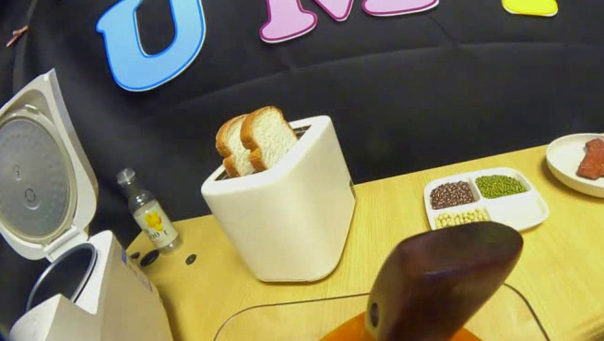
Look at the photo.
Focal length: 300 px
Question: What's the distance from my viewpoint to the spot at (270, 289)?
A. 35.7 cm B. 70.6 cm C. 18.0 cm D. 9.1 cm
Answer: A

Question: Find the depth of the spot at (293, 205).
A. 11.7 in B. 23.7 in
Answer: A

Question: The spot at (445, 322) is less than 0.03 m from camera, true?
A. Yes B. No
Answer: B

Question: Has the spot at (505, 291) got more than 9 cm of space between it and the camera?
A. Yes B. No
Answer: A

